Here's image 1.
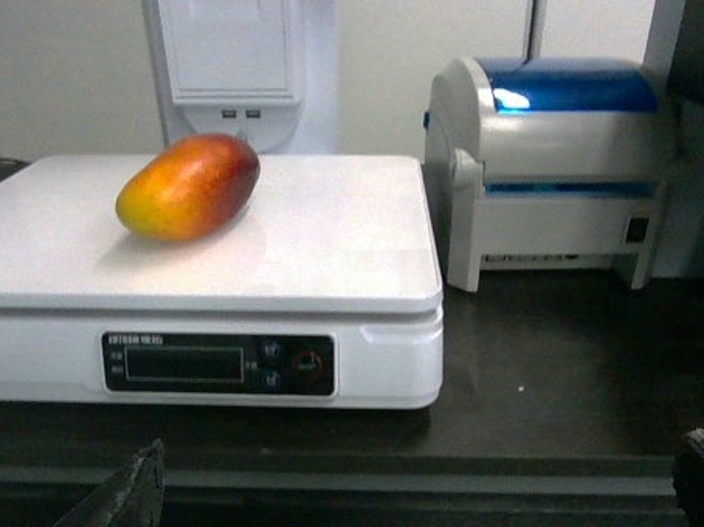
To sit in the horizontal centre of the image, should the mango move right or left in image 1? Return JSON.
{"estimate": "right"}
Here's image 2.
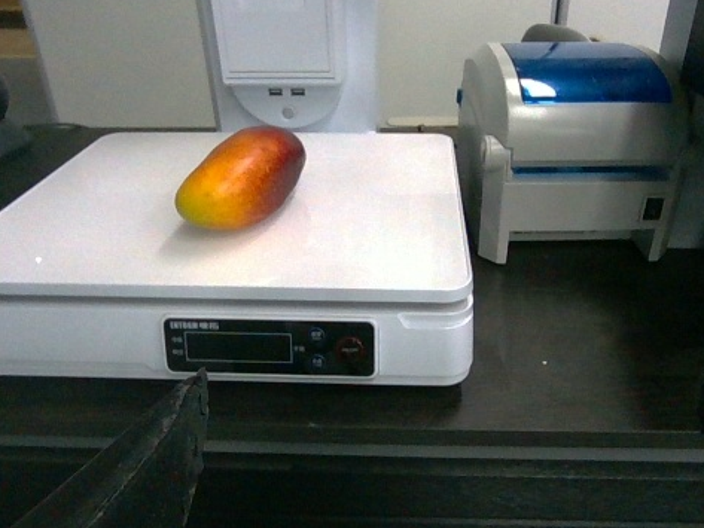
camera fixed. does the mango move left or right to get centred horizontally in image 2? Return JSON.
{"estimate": "right"}
